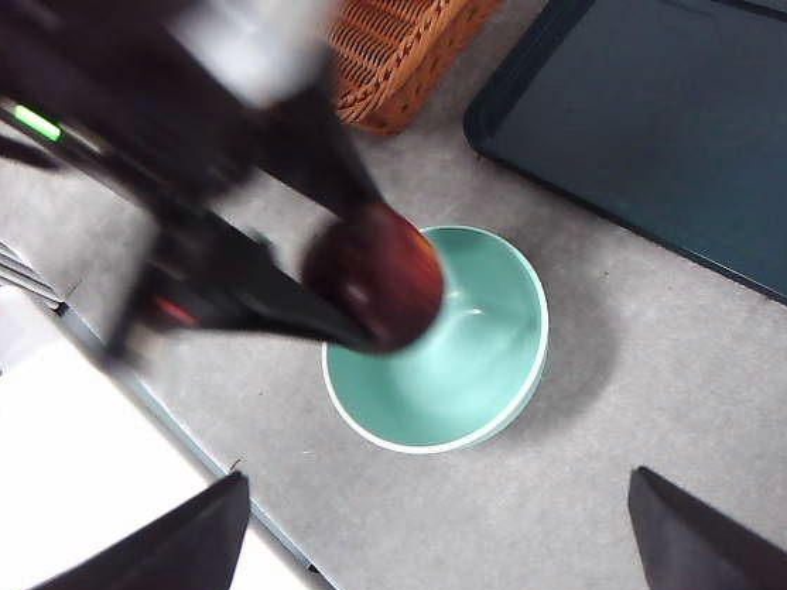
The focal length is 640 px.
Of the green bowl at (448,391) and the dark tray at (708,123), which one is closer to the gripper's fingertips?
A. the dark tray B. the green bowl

B.

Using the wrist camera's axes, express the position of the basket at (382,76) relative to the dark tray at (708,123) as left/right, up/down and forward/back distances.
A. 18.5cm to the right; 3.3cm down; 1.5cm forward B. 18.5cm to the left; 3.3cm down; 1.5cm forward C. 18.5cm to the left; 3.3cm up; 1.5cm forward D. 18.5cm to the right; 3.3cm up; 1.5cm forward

C.

